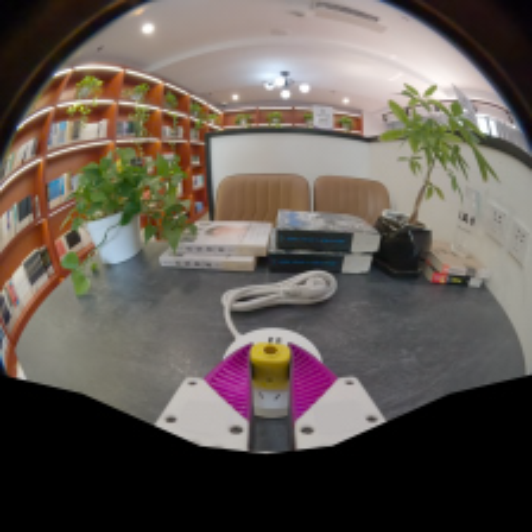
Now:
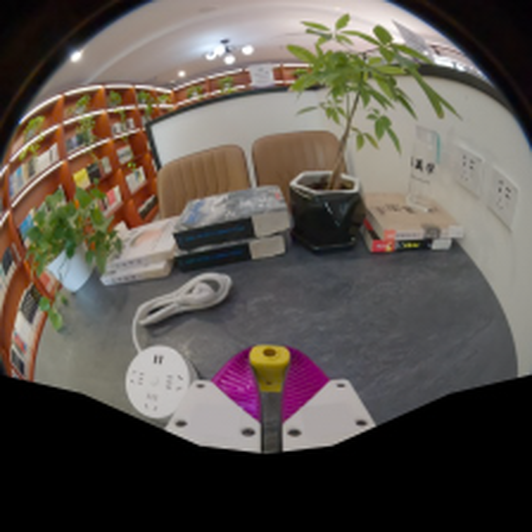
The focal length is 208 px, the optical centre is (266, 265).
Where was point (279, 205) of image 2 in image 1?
[371, 230]
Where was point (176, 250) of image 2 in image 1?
[273, 247]
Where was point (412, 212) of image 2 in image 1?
[456, 256]
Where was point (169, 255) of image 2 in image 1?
[261, 251]
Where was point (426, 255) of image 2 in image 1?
[465, 289]
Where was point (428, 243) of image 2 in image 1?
[467, 280]
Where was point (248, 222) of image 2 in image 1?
[348, 236]
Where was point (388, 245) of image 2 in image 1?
[442, 278]
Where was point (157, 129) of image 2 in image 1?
[215, 142]
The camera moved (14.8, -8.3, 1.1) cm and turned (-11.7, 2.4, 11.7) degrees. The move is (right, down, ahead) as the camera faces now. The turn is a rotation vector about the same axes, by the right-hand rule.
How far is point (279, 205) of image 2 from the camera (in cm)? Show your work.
Same point in image 1: (371, 230)
Lens distortion: too large to triangulate
Depth by eye ≈ 34.4 cm
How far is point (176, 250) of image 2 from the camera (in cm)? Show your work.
Same point in image 1: (273, 247)
Lens distortion: too large to triangulate
Depth by eye ≈ 36.1 cm
